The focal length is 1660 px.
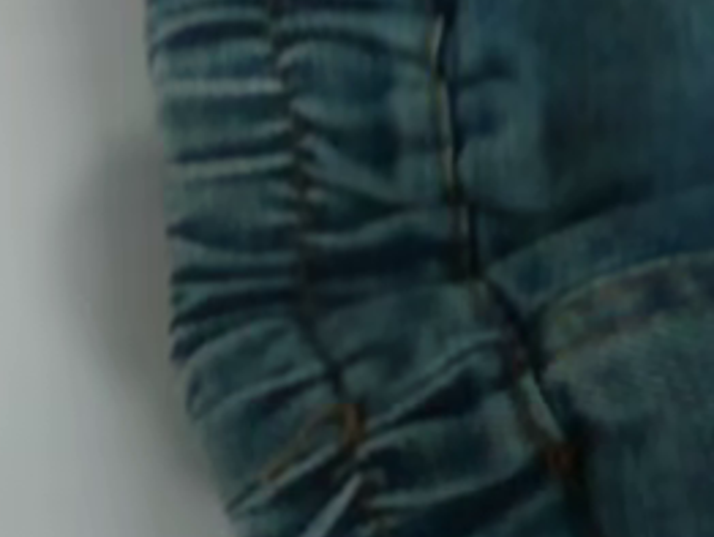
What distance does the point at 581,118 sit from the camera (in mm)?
246

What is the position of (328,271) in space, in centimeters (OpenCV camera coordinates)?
(-0.4, 0.0, 24.2)

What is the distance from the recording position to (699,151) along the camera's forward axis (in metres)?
0.24

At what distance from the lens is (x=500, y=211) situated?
0.799ft

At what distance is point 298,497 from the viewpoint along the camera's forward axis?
0.23m

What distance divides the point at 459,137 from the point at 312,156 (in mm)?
22

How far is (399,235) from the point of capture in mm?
243

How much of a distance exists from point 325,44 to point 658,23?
0.05 m

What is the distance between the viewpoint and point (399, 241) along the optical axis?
24.3 centimetres

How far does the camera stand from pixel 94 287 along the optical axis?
0.24 m

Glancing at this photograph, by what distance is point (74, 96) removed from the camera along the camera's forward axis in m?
0.26

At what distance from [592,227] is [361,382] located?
0.127 ft

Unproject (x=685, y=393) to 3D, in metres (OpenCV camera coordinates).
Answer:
(0.043, 0.017, 0.221)

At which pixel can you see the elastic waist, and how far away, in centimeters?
[306,497], 22.7 centimeters

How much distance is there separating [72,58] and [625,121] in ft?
0.28
